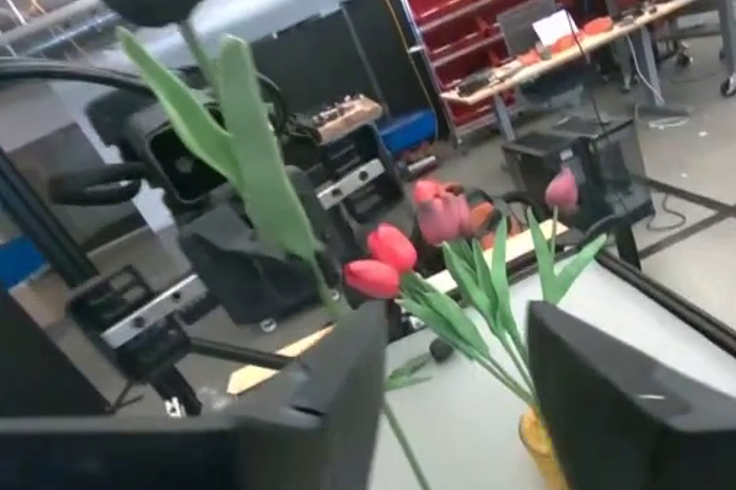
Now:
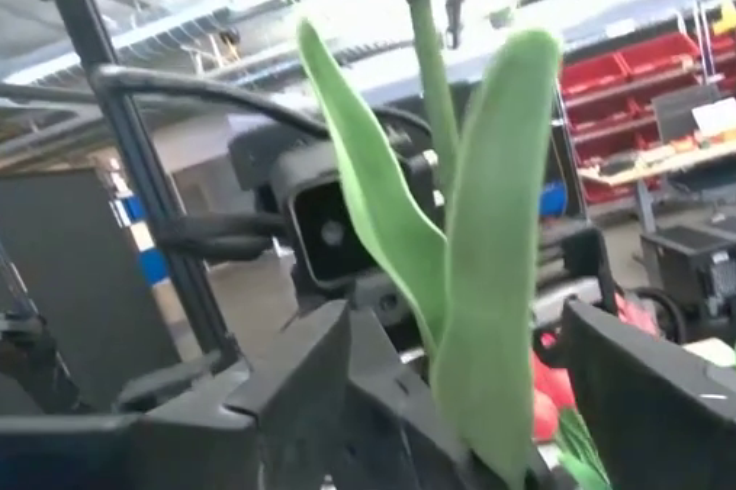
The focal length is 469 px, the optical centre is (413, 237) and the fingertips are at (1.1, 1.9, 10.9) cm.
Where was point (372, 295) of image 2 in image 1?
[223, 197]
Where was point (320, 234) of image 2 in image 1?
[175, 166]
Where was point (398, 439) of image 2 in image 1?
[256, 267]
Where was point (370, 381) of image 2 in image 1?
[236, 244]
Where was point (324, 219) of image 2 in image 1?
[175, 156]
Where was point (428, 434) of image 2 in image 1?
[267, 253]
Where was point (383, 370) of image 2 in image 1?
[241, 236]
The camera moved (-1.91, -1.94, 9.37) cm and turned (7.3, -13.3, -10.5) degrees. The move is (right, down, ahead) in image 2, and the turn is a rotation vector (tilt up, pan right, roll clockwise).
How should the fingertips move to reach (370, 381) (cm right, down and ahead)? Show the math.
In image 1: (236, 244)
Lens distortion: small
With the camera's turn undone = (236, 244) rotated by (-7.3, 13.3, 10.5) degrees = (347, 281)
Disparity in y = 281 − 381 = -100 px
Pixels from centre = 281 − 237 = 44 px
Depth = (focal length × move down − pixels from centre × move ahead) / disparity = (469 × (-1.94) − 44 × 9.37) / (-100) = (-909.86 − 412.28) / (-100) = -1322.14 / (-100) = 13.2 cm
Right of the camera = (x − centre x) × depth / focal length = (370 − 413) × 13.2 / 469 = -1.2 cm
Down from the camera = (y − centre y) × depth / focal length = (381 − 237) × 13.2 / 469 = 4.1 cm
From the fingertips = (right, down, depth) − fingertips = (-1.2, 4.1, 13.2) − (1.1, 1.9, 10.9) = (-2.3, 2.2, 2.3) cm
Between the fingers? no
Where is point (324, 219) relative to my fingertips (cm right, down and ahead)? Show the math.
In image 1: (175, 156)
Lens distortion: small, but there's too little parallax to triangulate reliably
Depth ≈ 18.5 cm
Right of the camera = (x − centre x) × depth / focal length = (324 − 413) × 18.5 / 469 = -3.5 cm
Down from the camera = (y − centre y) × depth / focal length = (219 − 237) × 18.5 / 469 = -0.7 cm
From the fingertips = (right, down, depth) − fingertips = (-3.5, -0.7, 18.5) − (1.1, 1.9, 10.9) = (-4.6, -2.6, 7.6) cm
Between the fingers? no
